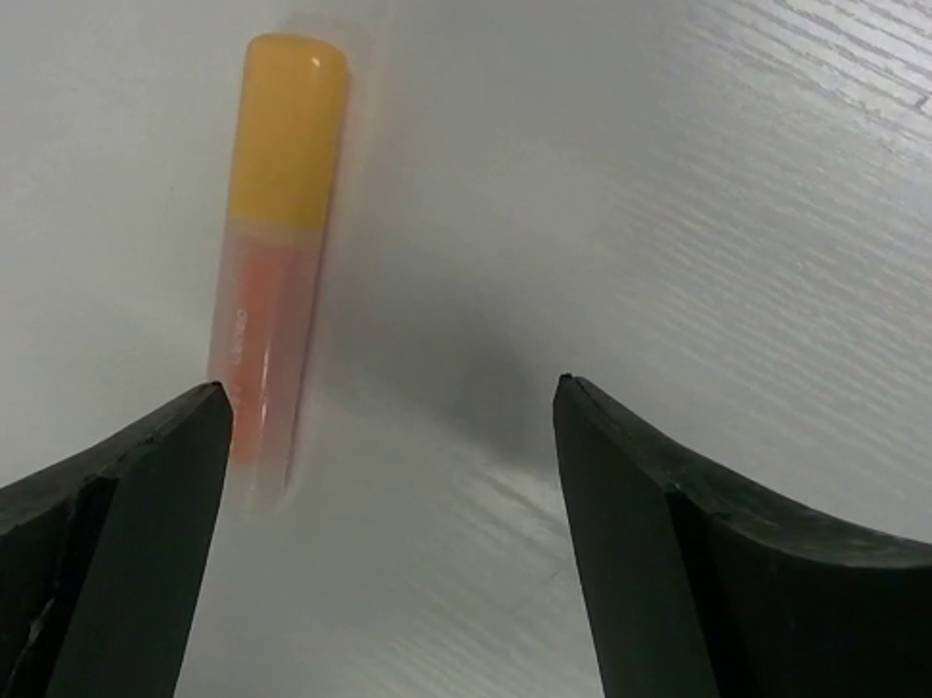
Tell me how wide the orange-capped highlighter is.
Maybe 0.9 inches.

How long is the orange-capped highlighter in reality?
close to 4.4 inches

